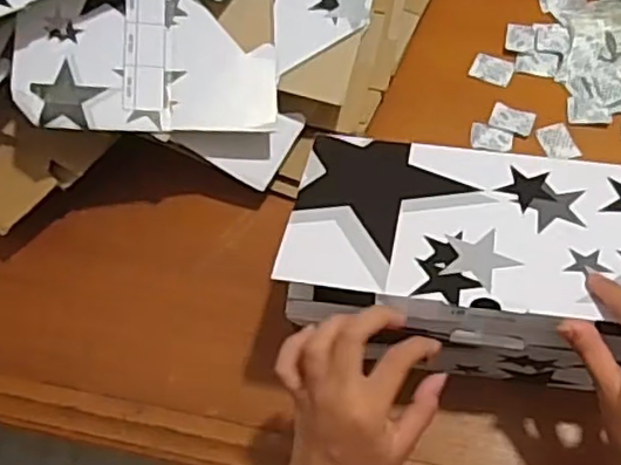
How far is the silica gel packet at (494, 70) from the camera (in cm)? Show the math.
Opposite edges: (471, 64), (512, 76)
Real size ≈ 4.2 cm
Size in pixels = √((512 − 471)² + (76 − 64)²) = 43 px
Focal length ≈ 730 px
Distance = focal length × real size ÷ size in pixels = 730 × 4.2 ÷ 43 = 71.3 cm
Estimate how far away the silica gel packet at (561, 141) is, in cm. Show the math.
Opposite edges: (548, 125), (568, 159)
Real size ≈ 3.6 cm
Size in pixels = √((568 − 548)² + (159 − 125)²) = 39 px
Distance = focal length × real size ÷ size in pixels = 730 × 3.6 ÷ 39 = 67.4 cm
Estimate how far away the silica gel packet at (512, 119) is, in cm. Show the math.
Opposite edges: (490, 113), (533, 127)
Real size ≈ 4.2 cm
Size in pixels = √((533 − 490)² + (127 − 113)²) = 45 px
Distance = focal length × real size ÷ size in pixels = 730 × 4.2 ÷ 45 = 68.1 cm
